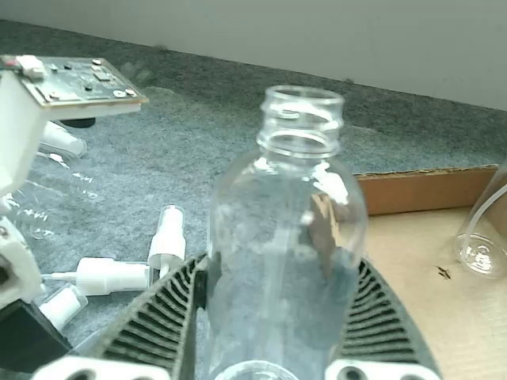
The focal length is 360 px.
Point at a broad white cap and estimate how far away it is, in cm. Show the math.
Location: (62, 306)
Edges: (53, 294), (74, 316)
Span in the image = √((74 - 53)² + (316 - 294)²) = 30 px
Physical span ≈ 1.7 cm
Depth = focal length · physical span / span in the image = 360 · 1.7 / 30 = 20.4 cm
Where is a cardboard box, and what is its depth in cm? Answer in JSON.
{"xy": [417, 209], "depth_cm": 28.2}
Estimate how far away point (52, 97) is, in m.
0.120
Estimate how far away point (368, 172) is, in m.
0.318
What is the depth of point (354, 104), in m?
0.398
